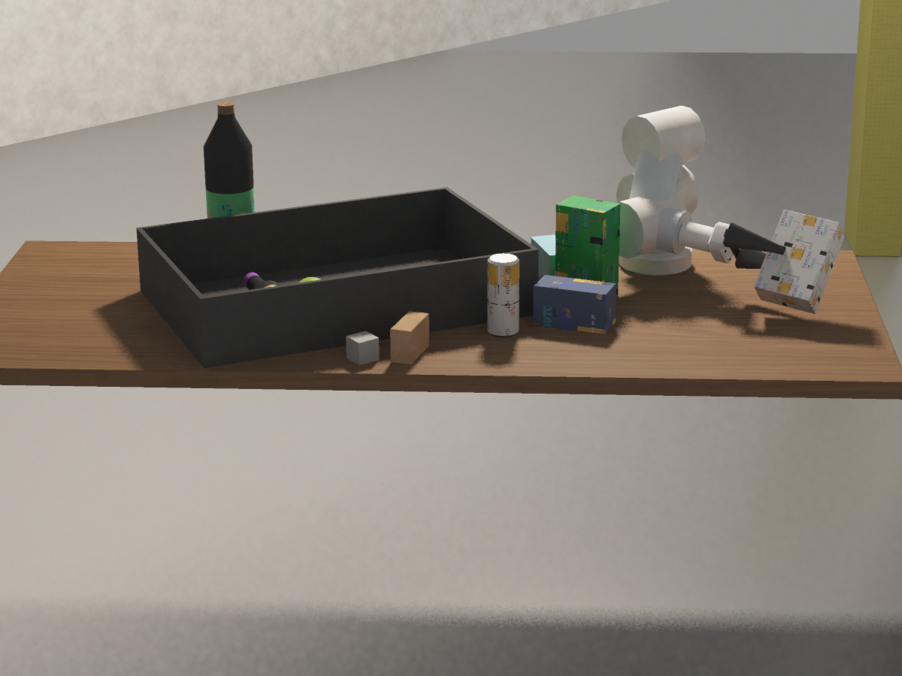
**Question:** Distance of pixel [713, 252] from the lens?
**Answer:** about 3.44 m

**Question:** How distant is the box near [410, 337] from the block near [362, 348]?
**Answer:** about 0.08 m

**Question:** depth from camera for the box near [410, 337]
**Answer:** about 3.20 m

